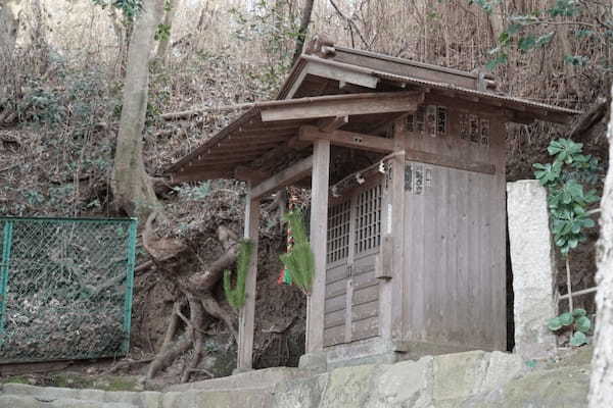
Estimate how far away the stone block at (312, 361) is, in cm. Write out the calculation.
Edge pixels: (298, 362), (327, 362)
Actual span ≈ 27.2 cm
Span in pixels = 327 - 298 = 29 px
Focal length ≈ 810 px
Distance from the camera = focal length · actual span / span in pixels = 810 · 27.2 / 29 = 759.7 cm
